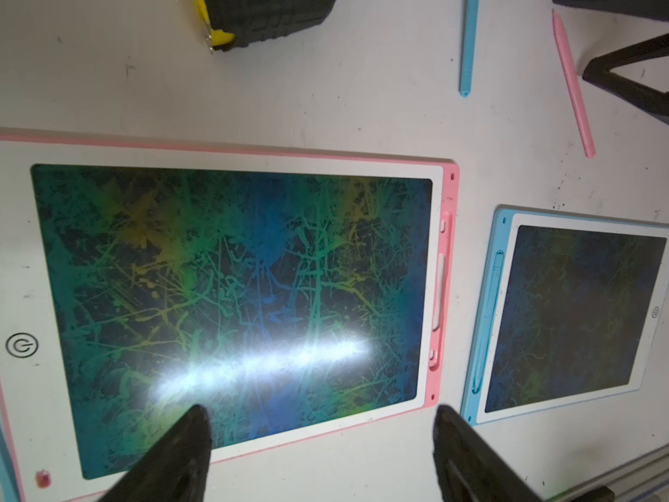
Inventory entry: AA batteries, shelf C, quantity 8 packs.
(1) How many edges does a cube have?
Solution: Twelve edges
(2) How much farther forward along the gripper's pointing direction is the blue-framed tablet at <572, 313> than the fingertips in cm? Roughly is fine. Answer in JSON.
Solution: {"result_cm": 18}
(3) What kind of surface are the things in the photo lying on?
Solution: They are lying on a flat, whitish surface with a few small marks on it.
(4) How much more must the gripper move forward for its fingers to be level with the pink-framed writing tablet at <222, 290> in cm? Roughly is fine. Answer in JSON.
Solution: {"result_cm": 9}
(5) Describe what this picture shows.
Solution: Two writing tablets, one framed in pink and one in blue, lie on a pale surface with a pink stylus, a blue stylus and a black-and-yellow object near the top edge.
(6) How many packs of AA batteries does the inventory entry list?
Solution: The entry lists 8 packs of AA batteries.
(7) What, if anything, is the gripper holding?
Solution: Nothing
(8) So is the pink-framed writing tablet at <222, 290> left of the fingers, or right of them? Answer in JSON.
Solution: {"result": "left"}
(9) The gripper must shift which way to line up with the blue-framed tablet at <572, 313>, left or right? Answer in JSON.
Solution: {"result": "right"}
